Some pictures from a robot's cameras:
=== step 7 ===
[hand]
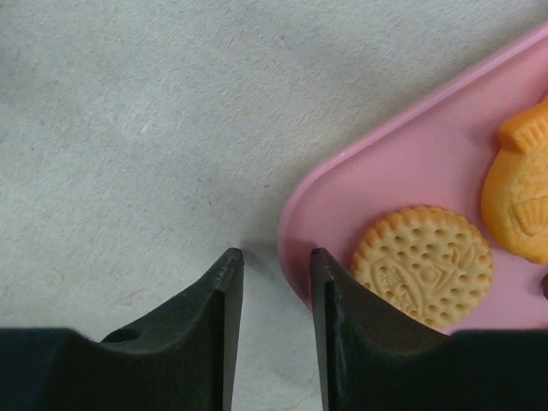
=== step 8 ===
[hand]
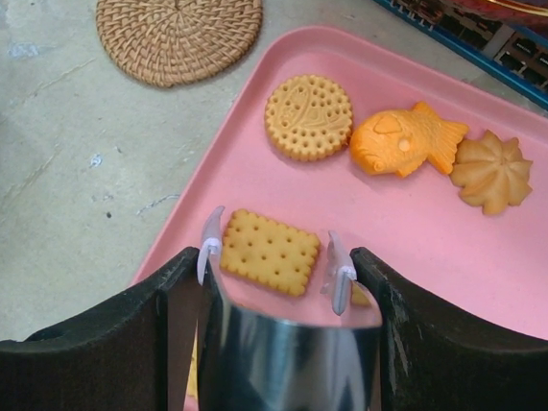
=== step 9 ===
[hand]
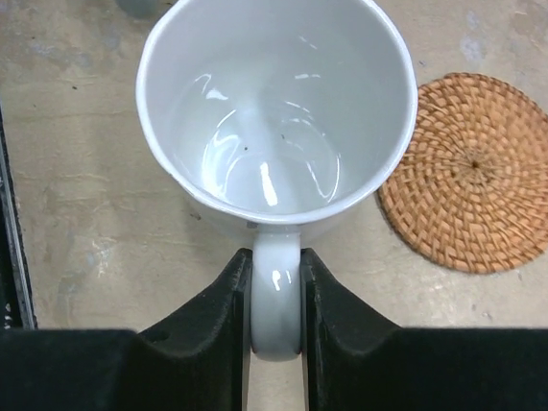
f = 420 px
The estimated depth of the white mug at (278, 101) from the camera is eighteen centimetres.
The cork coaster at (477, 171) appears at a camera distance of twenty-two centimetres.
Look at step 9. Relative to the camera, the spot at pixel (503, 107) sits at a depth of twenty-two centimetres.
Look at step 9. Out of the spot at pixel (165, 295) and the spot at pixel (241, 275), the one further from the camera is the spot at pixel (165, 295).
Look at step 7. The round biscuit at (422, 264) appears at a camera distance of fourteen centimetres.
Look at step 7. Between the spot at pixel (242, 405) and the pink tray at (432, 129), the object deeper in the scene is the spot at pixel (242, 405).
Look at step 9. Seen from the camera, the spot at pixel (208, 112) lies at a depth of seventeen centimetres.
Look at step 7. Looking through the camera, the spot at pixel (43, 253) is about sixteen centimetres away.
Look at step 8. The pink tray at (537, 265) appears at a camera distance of twenty-one centimetres.
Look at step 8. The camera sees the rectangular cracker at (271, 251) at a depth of twenty-one centimetres.
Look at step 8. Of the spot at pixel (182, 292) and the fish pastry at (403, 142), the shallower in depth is the spot at pixel (182, 292).
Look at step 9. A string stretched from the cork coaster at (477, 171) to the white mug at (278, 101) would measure eleven centimetres.
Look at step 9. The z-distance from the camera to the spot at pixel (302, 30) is fifteen centimetres.
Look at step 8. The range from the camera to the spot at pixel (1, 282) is twenty-two centimetres.
